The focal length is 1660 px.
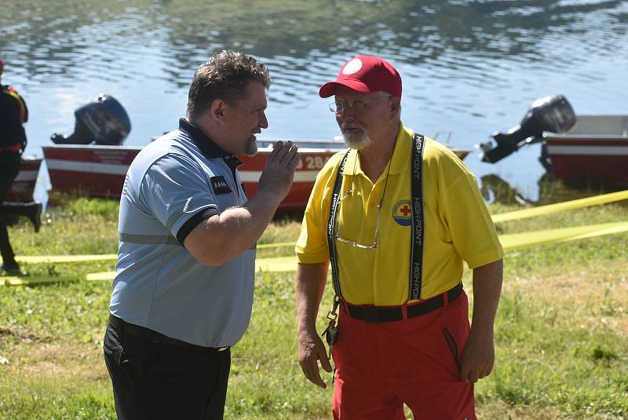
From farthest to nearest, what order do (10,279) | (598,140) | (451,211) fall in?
1. (598,140)
2. (10,279)
3. (451,211)

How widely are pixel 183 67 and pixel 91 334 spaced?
4090cm

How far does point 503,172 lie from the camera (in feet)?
115

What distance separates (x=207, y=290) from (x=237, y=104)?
0.71m

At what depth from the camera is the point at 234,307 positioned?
6.41 m

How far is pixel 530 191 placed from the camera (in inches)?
1268

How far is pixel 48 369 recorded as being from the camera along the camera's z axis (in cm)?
1146

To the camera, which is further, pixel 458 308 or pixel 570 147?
pixel 570 147

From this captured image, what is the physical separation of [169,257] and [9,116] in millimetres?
11652

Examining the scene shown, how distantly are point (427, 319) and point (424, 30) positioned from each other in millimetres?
65041

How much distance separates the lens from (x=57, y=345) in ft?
40.9

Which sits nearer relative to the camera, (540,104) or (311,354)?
(311,354)

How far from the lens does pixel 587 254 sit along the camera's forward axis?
18.5m

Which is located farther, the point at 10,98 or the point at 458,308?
the point at 10,98

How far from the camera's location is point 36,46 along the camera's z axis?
190 feet

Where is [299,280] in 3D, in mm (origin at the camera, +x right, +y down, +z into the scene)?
(-68, 329, 7703)

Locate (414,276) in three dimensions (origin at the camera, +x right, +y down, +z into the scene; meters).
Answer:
(0.42, 0.28, 6.90)

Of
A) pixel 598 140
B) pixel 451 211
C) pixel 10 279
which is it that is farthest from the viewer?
pixel 598 140

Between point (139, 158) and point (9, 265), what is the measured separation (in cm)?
1065

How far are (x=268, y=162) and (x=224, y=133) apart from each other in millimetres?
211

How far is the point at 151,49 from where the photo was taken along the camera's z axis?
197 ft

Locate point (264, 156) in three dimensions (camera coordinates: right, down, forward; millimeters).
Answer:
(-797, -854, 26478)

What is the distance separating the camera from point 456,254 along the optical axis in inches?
279
